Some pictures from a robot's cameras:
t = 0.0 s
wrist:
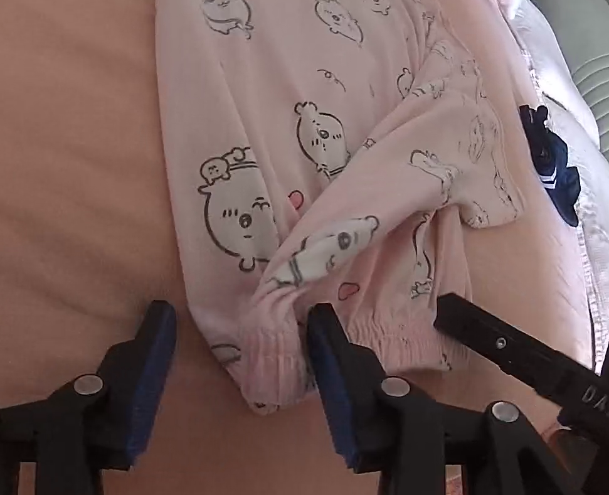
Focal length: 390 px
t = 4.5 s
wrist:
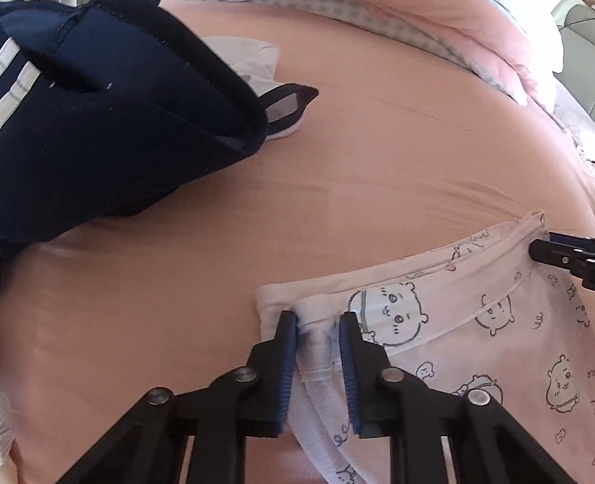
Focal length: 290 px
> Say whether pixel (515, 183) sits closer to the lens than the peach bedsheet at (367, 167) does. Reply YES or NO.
NO.
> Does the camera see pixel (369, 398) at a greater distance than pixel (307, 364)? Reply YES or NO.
NO.
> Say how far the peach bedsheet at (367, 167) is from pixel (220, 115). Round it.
Approx. 0.11 m.
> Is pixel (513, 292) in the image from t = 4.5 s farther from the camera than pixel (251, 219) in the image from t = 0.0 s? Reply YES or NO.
YES.
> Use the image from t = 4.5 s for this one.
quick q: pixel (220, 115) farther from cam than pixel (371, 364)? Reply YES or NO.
YES.
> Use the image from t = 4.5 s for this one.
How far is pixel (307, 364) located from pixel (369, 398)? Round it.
Approx. 0.05 m.
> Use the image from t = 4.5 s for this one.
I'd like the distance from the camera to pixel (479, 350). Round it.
Approx. 0.13 m.
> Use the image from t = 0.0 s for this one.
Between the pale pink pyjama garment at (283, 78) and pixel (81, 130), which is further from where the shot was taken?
The pale pink pyjama garment at (283, 78).
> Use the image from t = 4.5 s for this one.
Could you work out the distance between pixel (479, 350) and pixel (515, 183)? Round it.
Approx. 0.20 m.
